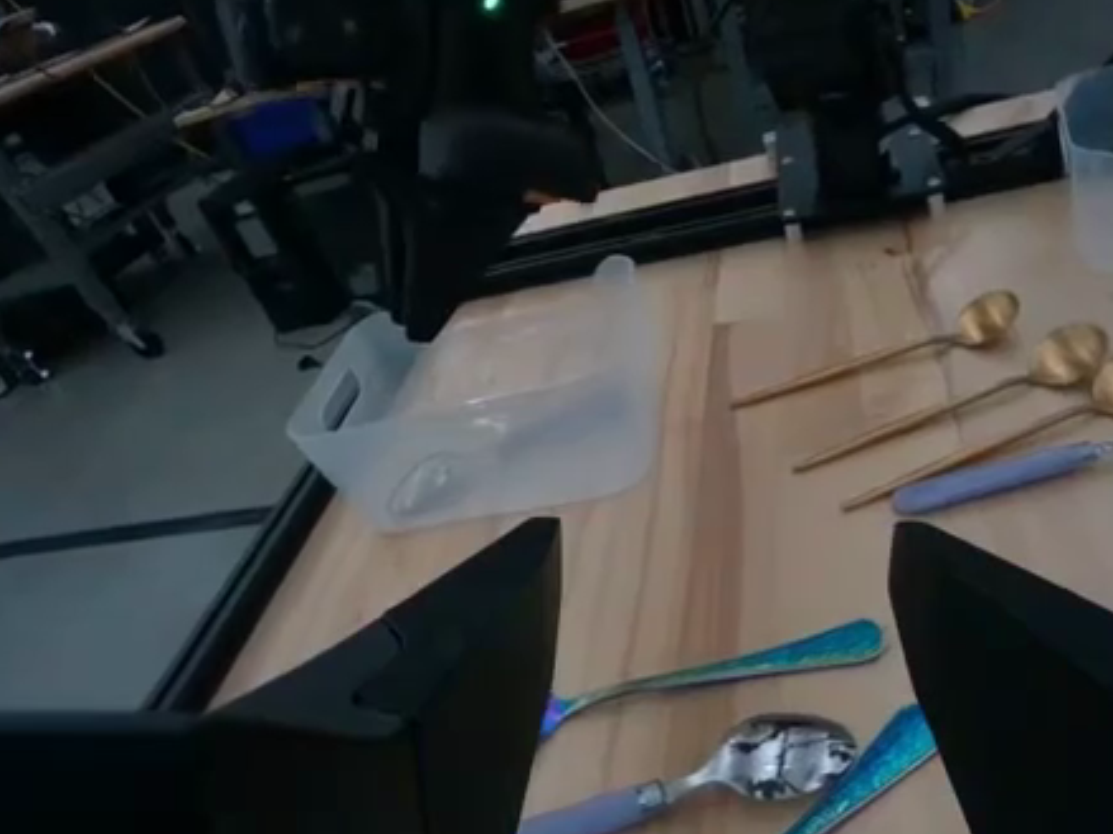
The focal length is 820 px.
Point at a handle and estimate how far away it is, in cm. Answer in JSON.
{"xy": [974, 482], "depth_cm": 38.6}
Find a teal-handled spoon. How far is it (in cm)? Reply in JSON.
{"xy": [850, 645], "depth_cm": 33.9}
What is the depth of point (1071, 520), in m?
0.361
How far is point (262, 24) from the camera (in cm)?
26.3
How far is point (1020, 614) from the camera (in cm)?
7.7
